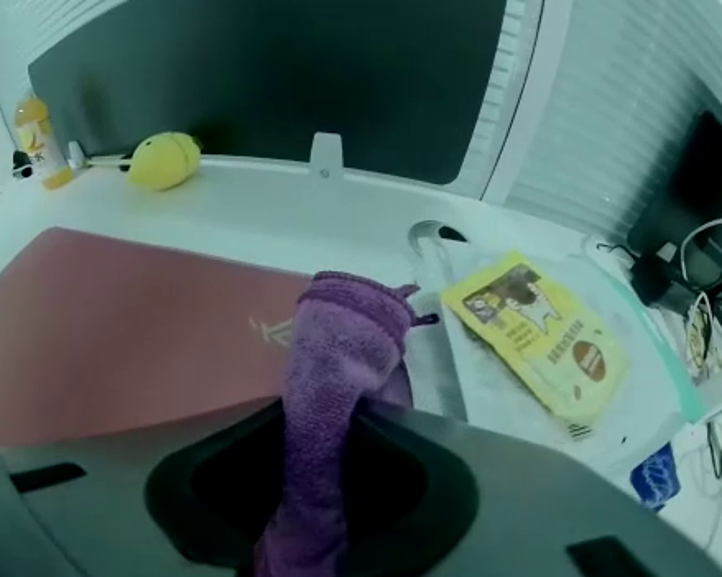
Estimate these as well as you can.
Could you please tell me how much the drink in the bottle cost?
I'm afraid the photo can't tell me what the drink cost.
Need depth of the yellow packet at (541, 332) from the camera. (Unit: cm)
The camera is 11.7 centimetres from the yellow packet at (541, 332).
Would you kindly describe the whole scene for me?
A gripper holds a purple cloth above a white desk with a large reddish mat on it. A yellow packet lies on the right near some dark devices and cables, while a round yellow object and a bottle of orange drink are on the left. A dark panel and white blinds are at the back.
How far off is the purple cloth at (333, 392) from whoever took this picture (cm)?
It's roughly 8.3 centimetres from the lens.
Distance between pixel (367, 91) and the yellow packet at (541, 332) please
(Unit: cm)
About 26.1 centimetres apart.
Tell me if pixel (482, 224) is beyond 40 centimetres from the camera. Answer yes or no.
No
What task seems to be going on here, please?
The gripper seems to be holding a cloth over a desk, perhaps to wipe it or to move the cloth.
